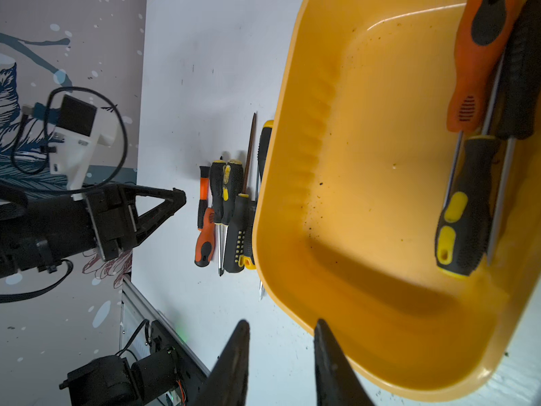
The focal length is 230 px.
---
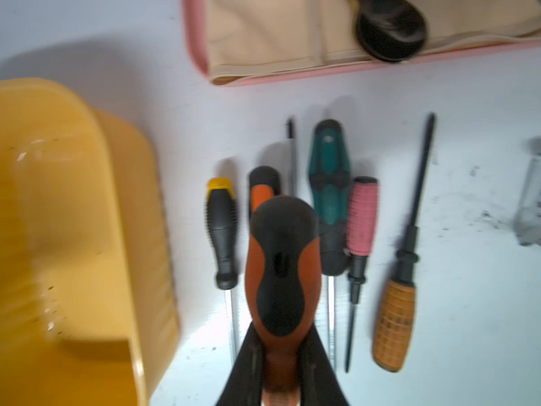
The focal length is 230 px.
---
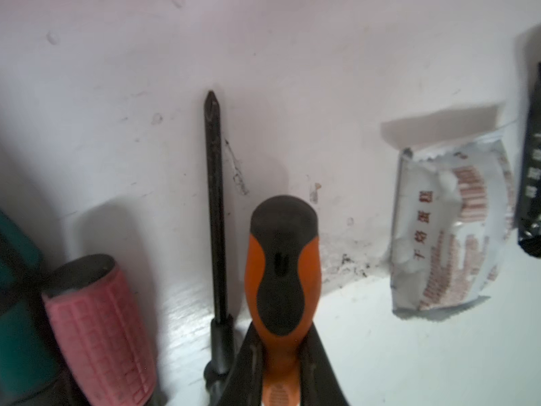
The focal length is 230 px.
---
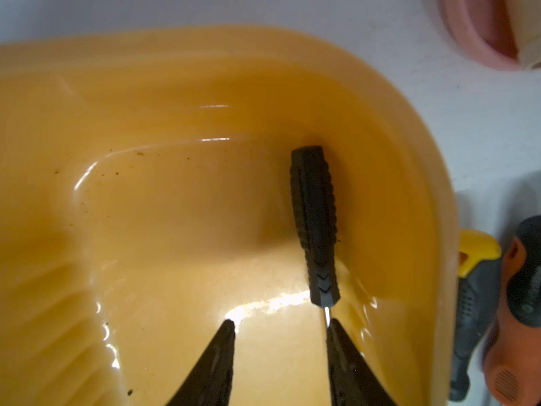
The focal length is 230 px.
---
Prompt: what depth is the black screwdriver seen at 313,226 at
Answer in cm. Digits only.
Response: 9.4

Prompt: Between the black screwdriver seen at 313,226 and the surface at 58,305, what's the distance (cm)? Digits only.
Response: 11.9

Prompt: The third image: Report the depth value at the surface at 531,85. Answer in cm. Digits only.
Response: 9.4

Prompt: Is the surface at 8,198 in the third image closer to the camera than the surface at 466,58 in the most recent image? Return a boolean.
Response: true

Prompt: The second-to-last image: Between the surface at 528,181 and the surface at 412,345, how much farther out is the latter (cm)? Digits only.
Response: 2.2

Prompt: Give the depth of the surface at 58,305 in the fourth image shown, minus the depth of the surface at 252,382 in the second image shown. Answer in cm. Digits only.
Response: 3.9

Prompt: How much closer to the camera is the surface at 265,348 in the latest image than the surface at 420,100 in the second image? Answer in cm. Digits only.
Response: 4.0

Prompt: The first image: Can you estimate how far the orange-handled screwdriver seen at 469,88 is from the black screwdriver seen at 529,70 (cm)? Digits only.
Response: 2.5

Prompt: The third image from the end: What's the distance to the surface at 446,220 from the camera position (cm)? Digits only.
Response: 17.9

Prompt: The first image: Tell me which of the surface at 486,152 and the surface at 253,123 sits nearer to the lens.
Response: surface at 486,152

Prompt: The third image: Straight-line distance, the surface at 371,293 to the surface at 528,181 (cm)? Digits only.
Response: 8.6

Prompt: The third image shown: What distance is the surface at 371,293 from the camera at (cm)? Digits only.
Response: 11.1

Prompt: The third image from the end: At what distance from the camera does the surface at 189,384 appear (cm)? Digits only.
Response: 22.6

